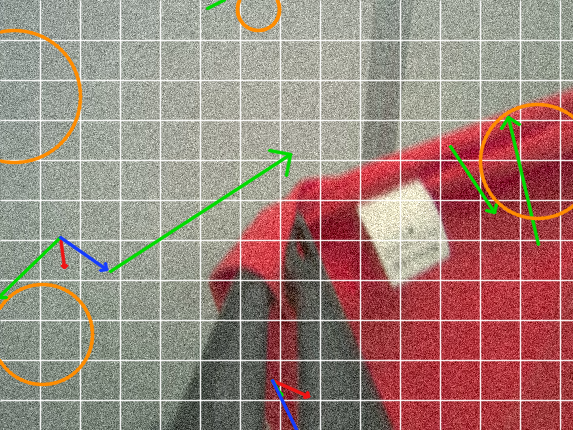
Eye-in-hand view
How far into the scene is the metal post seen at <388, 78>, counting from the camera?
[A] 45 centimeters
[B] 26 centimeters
A
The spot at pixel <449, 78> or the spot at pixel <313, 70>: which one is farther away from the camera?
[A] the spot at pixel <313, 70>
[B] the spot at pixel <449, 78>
B
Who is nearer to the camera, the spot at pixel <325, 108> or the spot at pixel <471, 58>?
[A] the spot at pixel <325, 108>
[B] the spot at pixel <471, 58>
A
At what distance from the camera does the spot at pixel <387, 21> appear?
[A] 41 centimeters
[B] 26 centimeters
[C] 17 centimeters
A
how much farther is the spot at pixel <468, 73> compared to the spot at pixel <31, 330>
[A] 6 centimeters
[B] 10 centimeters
B
